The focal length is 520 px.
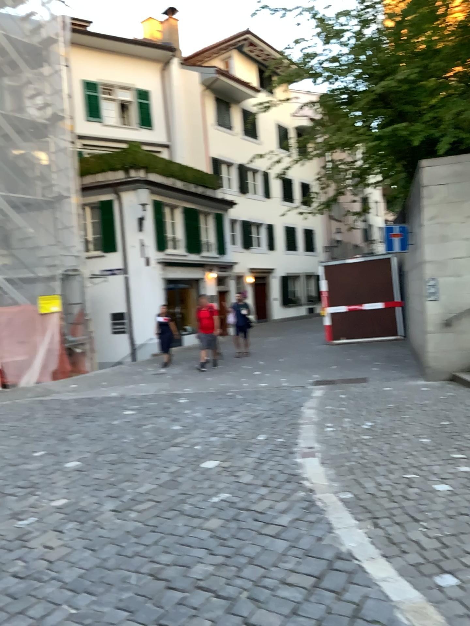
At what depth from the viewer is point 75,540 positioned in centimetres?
325

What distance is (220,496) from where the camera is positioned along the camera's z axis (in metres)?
3.87

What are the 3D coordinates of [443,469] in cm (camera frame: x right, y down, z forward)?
(160, 125, 400)

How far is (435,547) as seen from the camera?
283 centimetres

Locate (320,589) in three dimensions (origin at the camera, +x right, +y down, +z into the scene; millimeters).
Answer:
(424, 1386, 2557)

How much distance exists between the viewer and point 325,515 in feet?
11.2

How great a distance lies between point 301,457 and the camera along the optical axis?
15.4 feet

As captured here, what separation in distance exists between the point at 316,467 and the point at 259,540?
54.5 inches

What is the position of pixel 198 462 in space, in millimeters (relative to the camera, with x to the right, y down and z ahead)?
(-323, 1415, 4738)

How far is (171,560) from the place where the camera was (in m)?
2.93

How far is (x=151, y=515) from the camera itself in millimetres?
3568

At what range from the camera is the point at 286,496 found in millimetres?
3801

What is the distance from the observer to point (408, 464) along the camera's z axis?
4191 millimetres

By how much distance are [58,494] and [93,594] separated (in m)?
1.62
